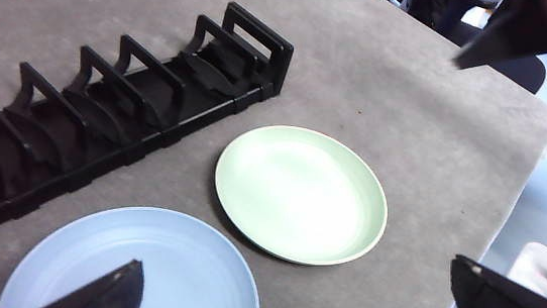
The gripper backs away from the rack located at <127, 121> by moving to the right.
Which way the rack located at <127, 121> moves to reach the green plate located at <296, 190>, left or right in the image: right.
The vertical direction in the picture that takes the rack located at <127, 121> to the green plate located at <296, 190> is down.
